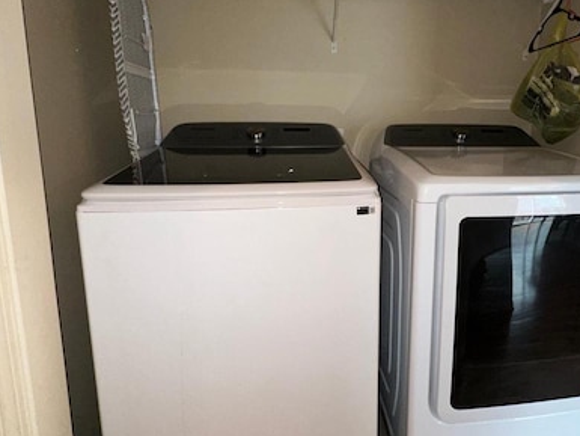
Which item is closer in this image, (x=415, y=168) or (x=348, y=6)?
(x=415, y=168)

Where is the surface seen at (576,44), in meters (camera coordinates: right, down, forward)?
(1.17, -0.71, 1.61)

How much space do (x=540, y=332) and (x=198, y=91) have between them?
152cm

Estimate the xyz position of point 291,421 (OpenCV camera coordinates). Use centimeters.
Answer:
(1, 54, 126)

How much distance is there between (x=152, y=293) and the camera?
1.15 meters

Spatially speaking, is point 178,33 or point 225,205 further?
point 178,33

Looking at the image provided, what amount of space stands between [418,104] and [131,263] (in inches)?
53.3

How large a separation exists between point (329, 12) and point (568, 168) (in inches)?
43.5

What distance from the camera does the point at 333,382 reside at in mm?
1239

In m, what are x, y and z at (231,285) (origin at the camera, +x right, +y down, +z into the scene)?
(-0.14, 0.16, 1.15)

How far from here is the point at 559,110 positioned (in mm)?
1526

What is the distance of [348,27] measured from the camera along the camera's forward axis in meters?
1.79

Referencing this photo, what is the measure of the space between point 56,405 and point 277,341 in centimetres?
52

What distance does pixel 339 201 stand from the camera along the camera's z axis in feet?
3.64

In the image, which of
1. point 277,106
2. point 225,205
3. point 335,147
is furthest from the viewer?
point 277,106

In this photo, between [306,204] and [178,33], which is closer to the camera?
[306,204]

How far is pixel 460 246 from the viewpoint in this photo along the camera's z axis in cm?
116

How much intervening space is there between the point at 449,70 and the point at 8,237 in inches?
66.2

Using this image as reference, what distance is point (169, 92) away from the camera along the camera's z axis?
6.08 feet

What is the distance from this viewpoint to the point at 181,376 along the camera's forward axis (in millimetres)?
1211

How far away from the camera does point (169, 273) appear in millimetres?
1137

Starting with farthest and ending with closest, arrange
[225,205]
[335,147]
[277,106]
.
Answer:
[277,106] > [335,147] > [225,205]

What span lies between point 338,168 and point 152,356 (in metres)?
0.68
